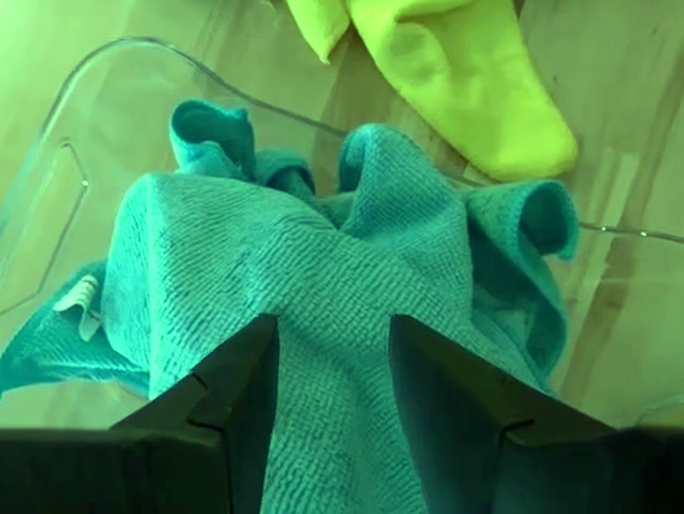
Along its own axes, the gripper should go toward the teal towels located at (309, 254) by 0.7 centimetres left and 0.9 centimetres up.
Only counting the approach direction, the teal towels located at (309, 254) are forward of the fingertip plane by 3.5 centimetres.
